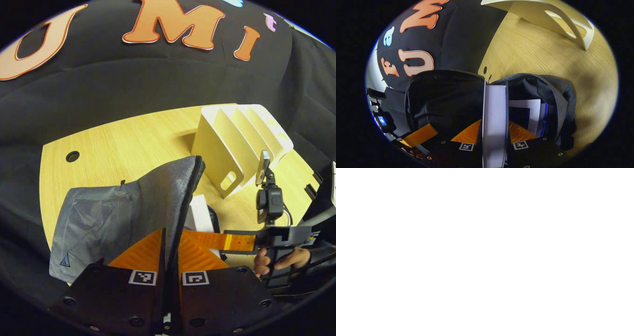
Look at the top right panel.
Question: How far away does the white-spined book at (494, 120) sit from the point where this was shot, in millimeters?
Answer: Roughly 104 mm

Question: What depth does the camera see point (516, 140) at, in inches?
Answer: Roughly 2.7 in

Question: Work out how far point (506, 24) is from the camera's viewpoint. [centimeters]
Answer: Roughly 30.9 cm

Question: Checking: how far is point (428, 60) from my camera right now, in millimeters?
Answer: Roughly 466 mm

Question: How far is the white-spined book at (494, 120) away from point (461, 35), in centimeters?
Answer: Roughly 49.3 cm

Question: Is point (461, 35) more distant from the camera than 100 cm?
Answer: No

